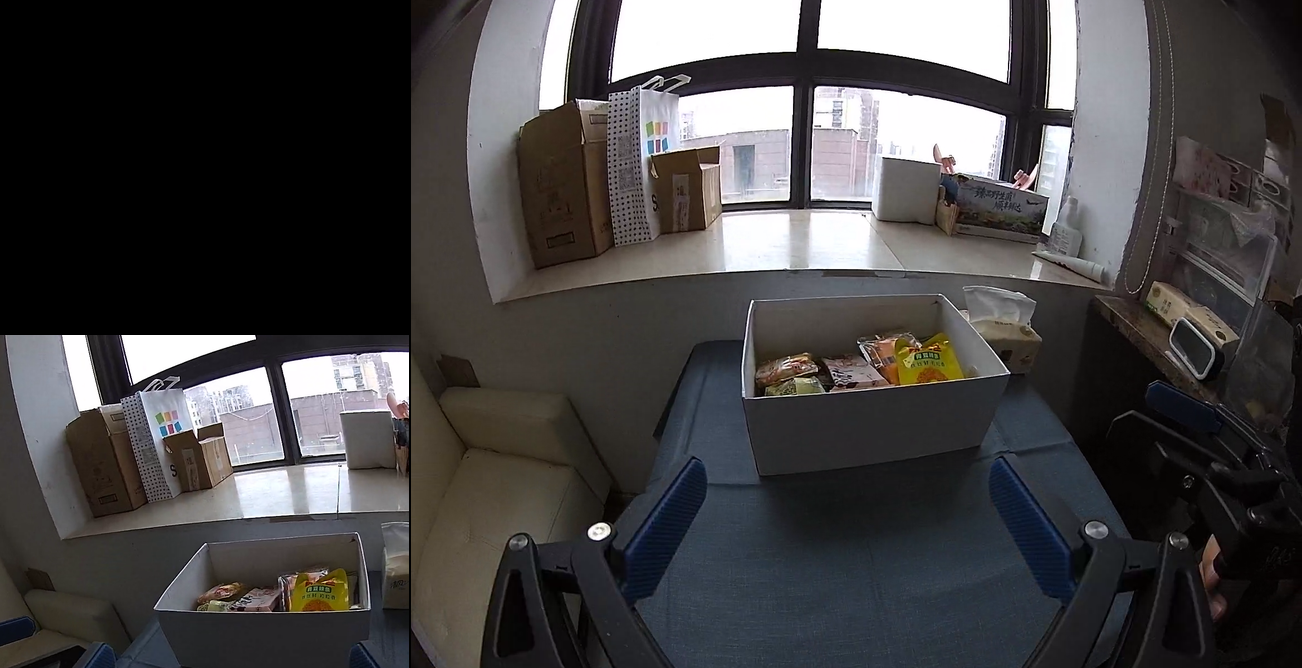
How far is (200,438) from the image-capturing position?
1170mm

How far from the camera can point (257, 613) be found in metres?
0.303

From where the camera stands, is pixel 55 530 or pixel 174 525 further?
pixel 55 530

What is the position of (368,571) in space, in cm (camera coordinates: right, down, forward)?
(33.7, 13.0, 49.7)

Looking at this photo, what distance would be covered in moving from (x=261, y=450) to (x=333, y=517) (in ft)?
2.180

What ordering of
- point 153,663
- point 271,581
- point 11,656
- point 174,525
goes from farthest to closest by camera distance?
point 11,656 → point 174,525 → point 271,581 → point 153,663

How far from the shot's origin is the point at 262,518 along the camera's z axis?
22.78 inches

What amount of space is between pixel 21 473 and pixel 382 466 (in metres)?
1.246

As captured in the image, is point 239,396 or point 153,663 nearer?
point 153,663

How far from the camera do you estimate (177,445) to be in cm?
97.2

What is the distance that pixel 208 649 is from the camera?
1.166 ft

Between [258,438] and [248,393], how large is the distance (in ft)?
0.635

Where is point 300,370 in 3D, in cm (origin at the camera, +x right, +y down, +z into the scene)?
(34.0, -51.5, 95.4)

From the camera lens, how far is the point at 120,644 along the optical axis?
0.924 metres

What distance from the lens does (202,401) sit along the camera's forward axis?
1.163 meters

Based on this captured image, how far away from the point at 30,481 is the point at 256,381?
0.927 m

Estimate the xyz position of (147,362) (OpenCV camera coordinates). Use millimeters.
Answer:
(-275, -673, 1221)

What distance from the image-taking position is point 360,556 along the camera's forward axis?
1.243 feet

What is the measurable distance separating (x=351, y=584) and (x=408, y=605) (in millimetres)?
112

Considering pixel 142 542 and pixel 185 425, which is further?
pixel 185 425

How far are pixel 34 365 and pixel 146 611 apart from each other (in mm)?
1023

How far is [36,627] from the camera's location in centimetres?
113.1

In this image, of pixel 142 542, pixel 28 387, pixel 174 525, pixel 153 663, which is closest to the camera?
pixel 153 663
